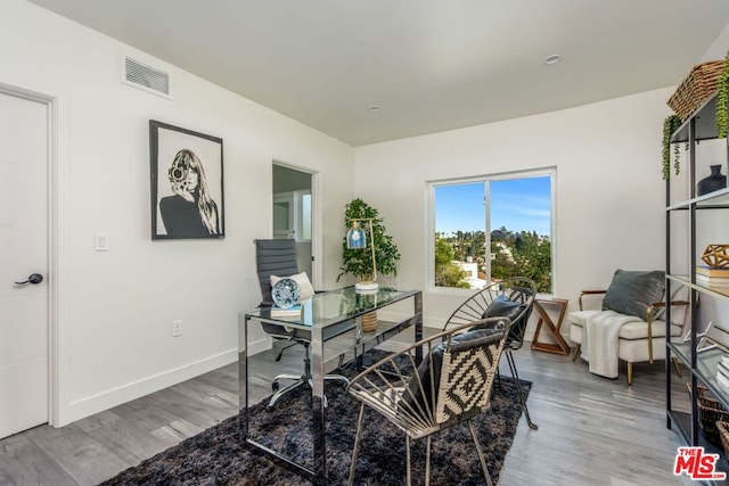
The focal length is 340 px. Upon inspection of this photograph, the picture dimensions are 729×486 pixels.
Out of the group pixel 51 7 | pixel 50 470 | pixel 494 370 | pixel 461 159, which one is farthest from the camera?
pixel 461 159

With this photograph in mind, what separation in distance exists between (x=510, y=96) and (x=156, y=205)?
3.31 meters

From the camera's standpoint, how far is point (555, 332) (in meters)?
3.44

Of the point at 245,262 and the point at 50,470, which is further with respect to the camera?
the point at 245,262

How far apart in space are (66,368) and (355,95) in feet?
10.2

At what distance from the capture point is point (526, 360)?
3254 millimetres

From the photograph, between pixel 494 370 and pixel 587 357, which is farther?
pixel 587 357

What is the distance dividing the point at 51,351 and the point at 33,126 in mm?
1425

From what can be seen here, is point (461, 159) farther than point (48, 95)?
Yes

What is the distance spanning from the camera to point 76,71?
2.23 m

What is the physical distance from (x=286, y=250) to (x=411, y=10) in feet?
7.17

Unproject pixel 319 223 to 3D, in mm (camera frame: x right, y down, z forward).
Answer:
(-586, -252, 4426)

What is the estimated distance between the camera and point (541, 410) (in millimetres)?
2301

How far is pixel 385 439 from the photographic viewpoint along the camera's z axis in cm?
195

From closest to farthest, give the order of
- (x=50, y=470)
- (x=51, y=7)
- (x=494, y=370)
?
(x=494, y=370)
(x=50, y=470)
(x=51, y=7)

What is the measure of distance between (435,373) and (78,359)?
7.75ft

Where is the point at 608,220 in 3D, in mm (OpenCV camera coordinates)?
(2486, -232, 3459)

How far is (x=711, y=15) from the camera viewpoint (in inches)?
84.4

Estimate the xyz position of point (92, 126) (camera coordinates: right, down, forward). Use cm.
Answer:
(-185, -79, 231)

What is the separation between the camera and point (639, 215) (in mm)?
3322

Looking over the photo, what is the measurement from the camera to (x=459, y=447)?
1.87 metres

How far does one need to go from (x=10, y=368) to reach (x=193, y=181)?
1657 millimetres

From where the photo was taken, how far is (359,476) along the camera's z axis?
1.66 meters
